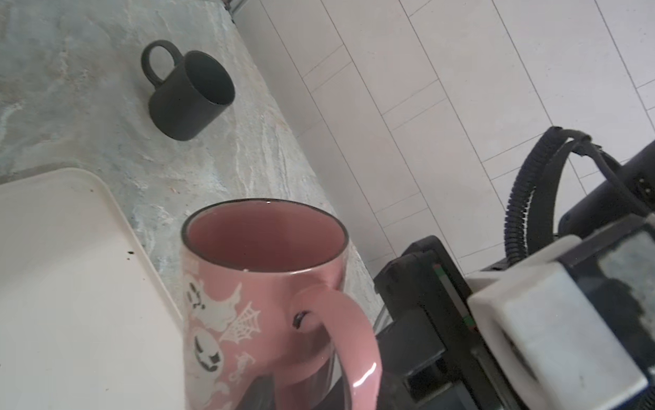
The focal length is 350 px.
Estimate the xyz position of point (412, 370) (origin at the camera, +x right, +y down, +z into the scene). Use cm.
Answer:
(3.5, 6.4, 15.0)

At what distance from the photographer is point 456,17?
633 mm

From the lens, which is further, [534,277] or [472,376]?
[472,376]

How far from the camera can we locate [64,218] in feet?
1.21

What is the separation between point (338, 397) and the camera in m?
0.15

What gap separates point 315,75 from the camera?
77.9cm

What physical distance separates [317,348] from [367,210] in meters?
0.68

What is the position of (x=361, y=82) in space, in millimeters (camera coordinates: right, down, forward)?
(72, -244, 743)

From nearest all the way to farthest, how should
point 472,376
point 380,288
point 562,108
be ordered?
point 472,376, point 380,288, point 562,108

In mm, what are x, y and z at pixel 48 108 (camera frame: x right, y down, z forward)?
(-319, -103, 396)

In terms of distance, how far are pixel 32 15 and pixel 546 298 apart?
1.905 feet

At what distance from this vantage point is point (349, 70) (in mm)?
747

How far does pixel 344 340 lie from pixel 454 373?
0.177 ft

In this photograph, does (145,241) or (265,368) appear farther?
(145,241)

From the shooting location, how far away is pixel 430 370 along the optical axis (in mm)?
156

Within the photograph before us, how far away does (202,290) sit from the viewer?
0.519 feet

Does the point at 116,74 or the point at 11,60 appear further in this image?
the point at 116,74

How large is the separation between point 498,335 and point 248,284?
0.10 m

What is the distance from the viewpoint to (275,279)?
0.15 meters

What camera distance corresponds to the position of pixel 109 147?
43.7 cm

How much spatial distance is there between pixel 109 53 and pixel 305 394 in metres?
0.51

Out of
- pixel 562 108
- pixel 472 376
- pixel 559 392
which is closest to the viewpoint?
pixel 559 392

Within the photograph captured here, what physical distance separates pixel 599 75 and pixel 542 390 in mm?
674
